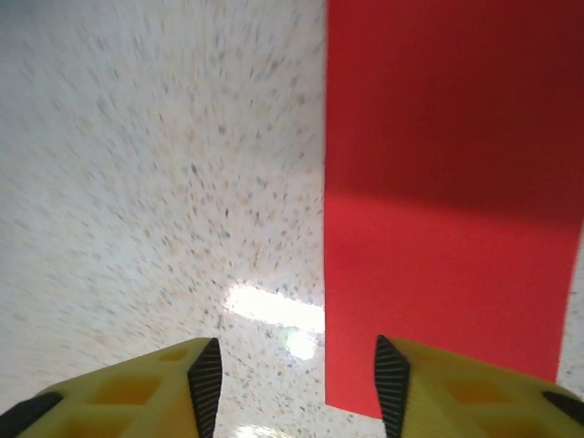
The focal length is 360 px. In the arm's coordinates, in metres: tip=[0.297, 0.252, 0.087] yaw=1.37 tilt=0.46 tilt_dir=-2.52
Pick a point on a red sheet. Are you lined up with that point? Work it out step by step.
Red sheet: at (454, 182)
Going straight down, the gripper lands at: (356, 272)
Offset right in the picture ≈ 0.040 m
Offset up in the picture ≈ 0.043 m
Picture right, in the arm's axes = (cos(yaw), sin(yaw)) = (cos(1.37), sin(1.37)) = (0.199, 0.980)
Picture up, in the arm's axes = (-sin(yaw), cos(yaw)) = (-0.980, 0.199)
Move = offset right × picture right + offset up × picture up = 0.040 × (0.199, 0.980) + 0.043 × (-0.980, 0.199) = (-0.034, 0.048) m
Goal = tip + move = (0.297, 0.252) + (-0.034, 0.048) = (0.263, 0.300) m
Distance to move = √((-0.034)² + 0.048²) = 0.059 m
Lined up (within 0.02 m)? 0.059 ≥ 0.02, so no
